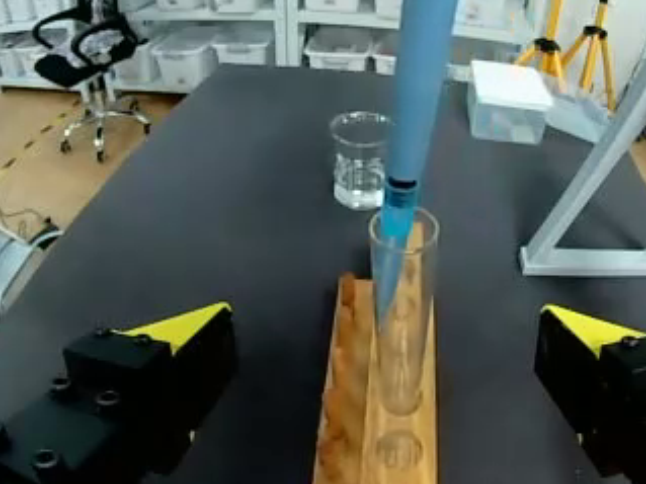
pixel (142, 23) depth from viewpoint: 213 cm
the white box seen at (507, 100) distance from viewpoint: 48 cm
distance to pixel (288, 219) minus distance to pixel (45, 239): -101 cm
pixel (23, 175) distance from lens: 178 cm
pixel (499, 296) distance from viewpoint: 35 cm
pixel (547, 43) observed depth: 143 cm
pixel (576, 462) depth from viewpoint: 23 cm
